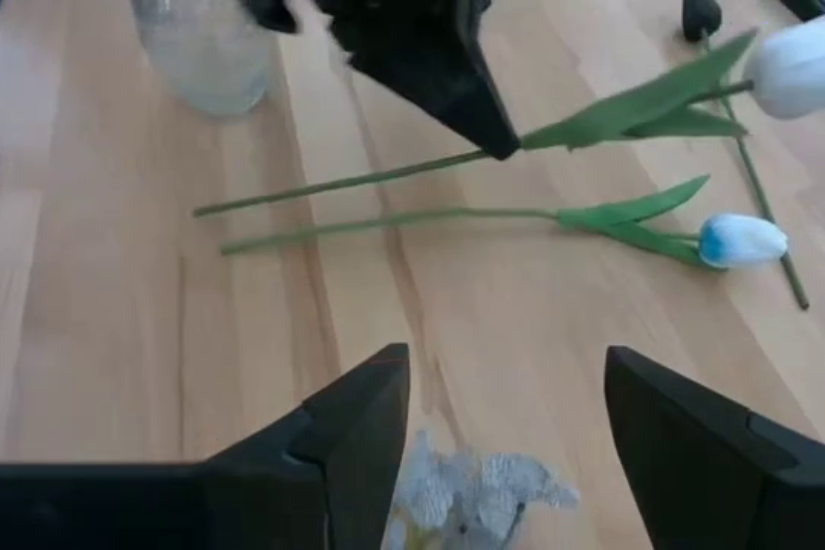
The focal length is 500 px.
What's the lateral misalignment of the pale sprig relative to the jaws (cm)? 0.8 centimetres to the left
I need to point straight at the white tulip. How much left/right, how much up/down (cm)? 14.8 centimetres to the right, 6.7 centimetres up
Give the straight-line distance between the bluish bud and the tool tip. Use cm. 23.6 centimetres
